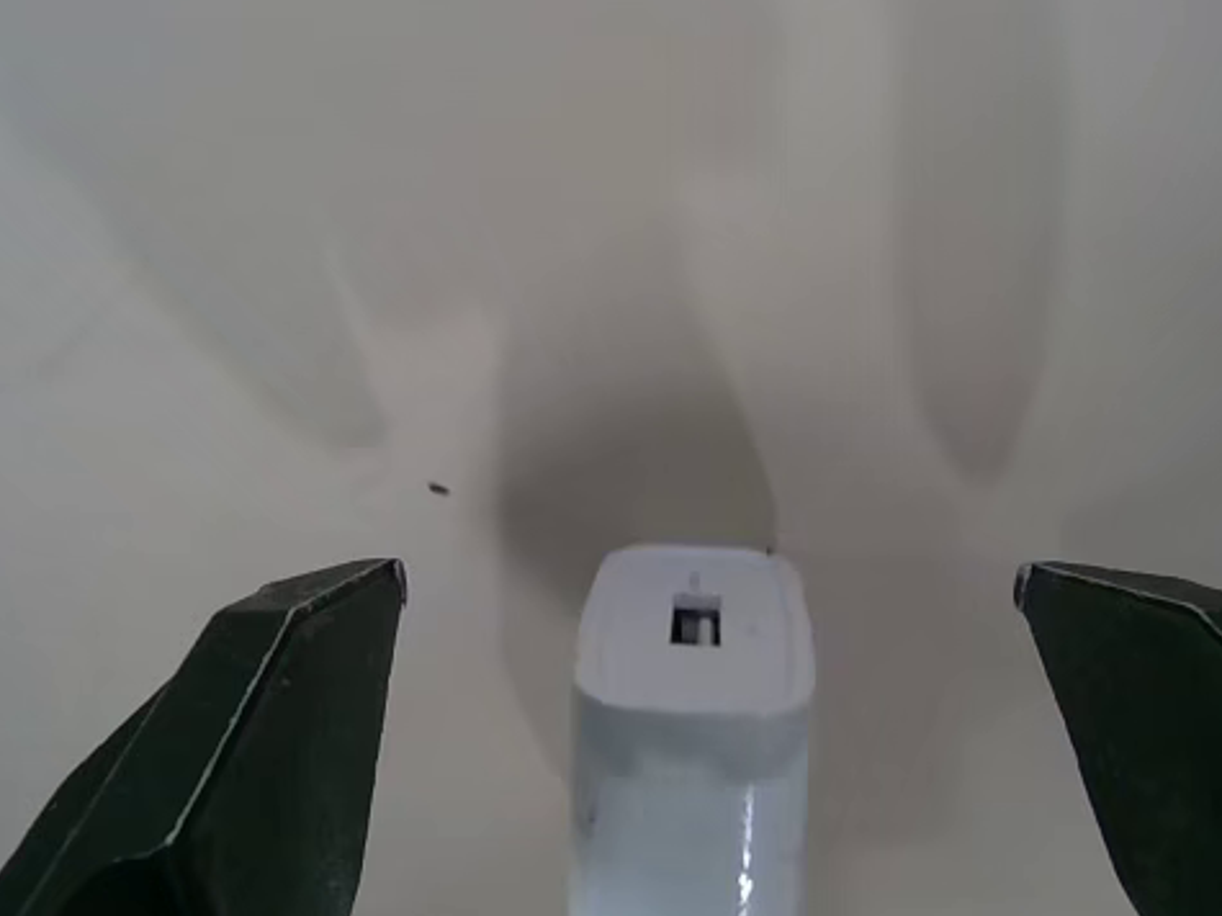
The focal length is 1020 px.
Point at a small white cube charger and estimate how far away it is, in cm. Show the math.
Pixel: (695, 788)
Edges: (571, 802), (807, 812)
Apparent size = sqrt((807 - 571)^2 + (812 - 802)^2) = 236 px
Actual size: about 2.4 cm
Distance from the camera = focal length * actual size / apparent size = 1020 * 2.4 / 236 = 10.4 cm
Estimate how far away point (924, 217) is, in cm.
11.4
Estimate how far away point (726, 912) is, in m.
0.099
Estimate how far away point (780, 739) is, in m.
0.097
